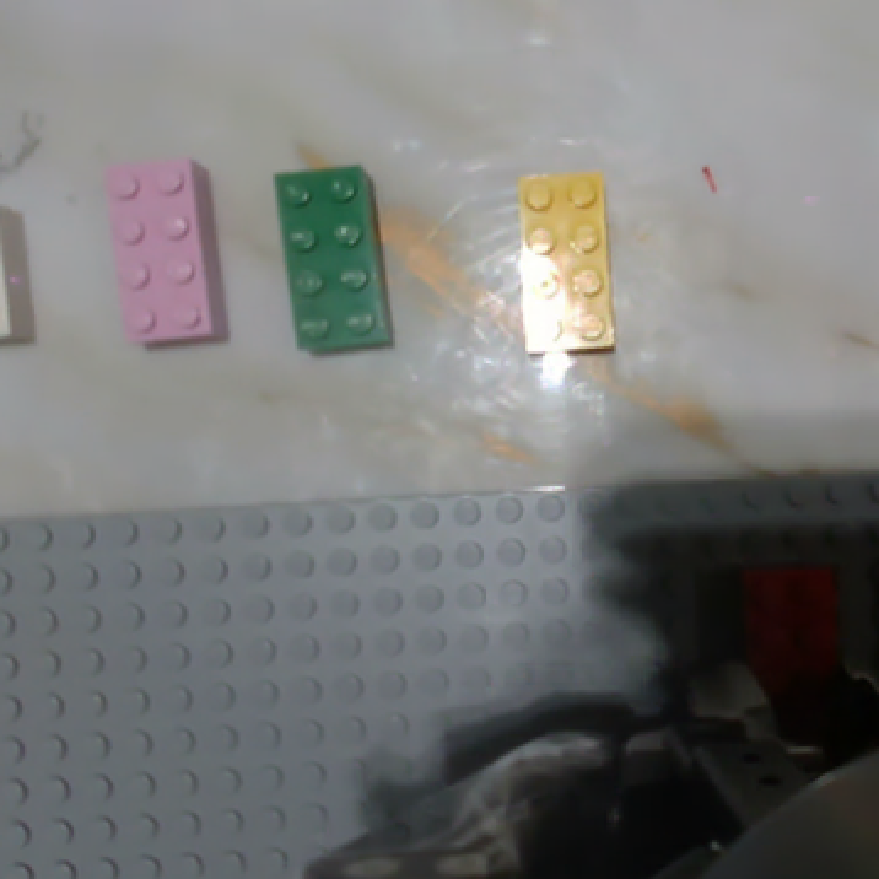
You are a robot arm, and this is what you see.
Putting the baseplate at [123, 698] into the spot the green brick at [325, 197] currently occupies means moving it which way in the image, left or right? right
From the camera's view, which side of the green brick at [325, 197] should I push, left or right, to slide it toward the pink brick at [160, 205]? right
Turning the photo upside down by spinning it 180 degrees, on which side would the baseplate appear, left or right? right
